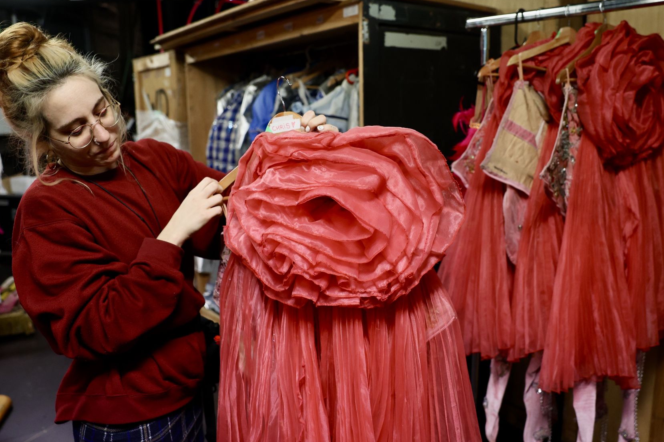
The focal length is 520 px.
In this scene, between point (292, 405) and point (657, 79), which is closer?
point (292, 405)

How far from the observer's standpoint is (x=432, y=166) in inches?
33.3

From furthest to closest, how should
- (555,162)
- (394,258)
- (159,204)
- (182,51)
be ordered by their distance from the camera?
(182,51) > (555,162) > (159,204) > (394,258)

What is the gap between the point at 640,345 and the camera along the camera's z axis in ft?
4.73

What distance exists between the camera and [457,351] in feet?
3.05

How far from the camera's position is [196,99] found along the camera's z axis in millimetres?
2825

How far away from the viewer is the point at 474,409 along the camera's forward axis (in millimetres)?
962

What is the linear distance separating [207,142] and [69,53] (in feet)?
6.52

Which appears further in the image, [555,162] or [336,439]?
[555,162]

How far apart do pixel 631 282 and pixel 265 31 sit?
61.7 inches

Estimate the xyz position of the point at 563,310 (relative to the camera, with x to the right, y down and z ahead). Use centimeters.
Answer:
(60, 23, 135)

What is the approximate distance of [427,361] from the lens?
90 centimetres

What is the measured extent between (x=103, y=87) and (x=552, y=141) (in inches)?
44.4

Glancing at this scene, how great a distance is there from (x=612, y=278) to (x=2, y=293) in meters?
3.70

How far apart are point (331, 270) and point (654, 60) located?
1.14 metres

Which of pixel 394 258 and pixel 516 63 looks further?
pixel 516 63

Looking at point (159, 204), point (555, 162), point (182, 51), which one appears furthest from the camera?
point (182, 51)

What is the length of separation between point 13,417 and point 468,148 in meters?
2.51

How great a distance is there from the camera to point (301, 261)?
78cm

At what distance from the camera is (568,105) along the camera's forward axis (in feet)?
4.44

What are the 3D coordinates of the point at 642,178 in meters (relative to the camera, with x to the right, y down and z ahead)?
(0.86, -0.12, 1.44)

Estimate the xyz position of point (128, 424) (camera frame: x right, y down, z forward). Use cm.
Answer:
(-41, 41, 105)

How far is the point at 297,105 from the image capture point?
7.74ft
